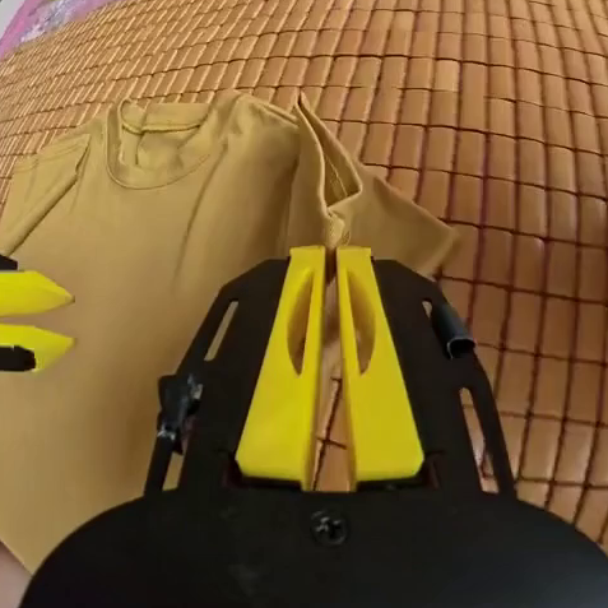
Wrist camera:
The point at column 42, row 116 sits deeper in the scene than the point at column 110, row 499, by 19.0 cm.
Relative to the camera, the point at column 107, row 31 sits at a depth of 48.4 cm.
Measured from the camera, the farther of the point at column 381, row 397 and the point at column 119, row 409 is the point at column 119, row 409.
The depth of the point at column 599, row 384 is 19.0 cm.
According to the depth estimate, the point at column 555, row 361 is 20.4 cm from the camera.
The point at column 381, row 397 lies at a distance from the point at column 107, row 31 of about 75.9 cm.
